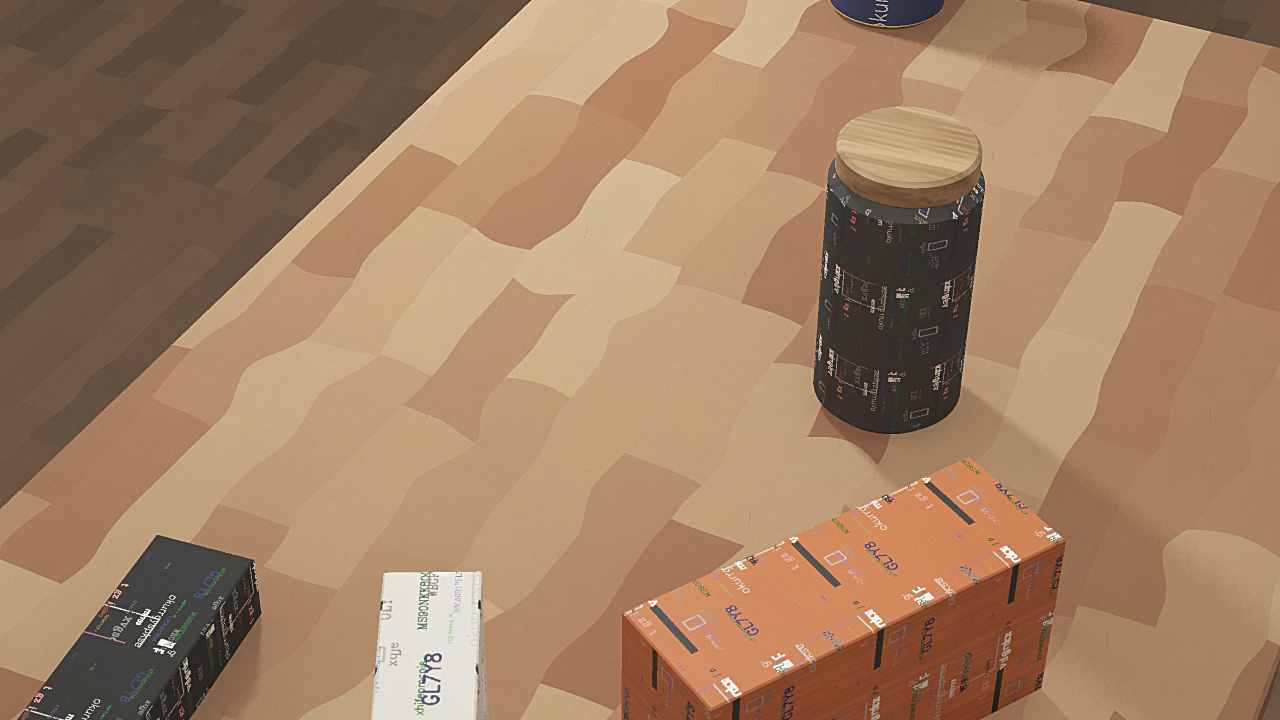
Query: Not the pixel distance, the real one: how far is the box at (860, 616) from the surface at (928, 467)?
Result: Best guess: 8.7 in.
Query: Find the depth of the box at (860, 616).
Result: Estimated at 37.0 in.
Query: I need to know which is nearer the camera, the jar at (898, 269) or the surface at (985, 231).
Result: The jar at (898, 269) is nearer the lens.
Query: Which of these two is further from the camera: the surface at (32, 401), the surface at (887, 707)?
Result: The surface at (32, 401).
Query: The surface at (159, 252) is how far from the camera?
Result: The camera is 111.2 in from the surface at (159, 252).
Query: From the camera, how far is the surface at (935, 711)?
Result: Depth: 39.1 in.
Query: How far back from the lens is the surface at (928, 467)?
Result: Around 45.2 in.
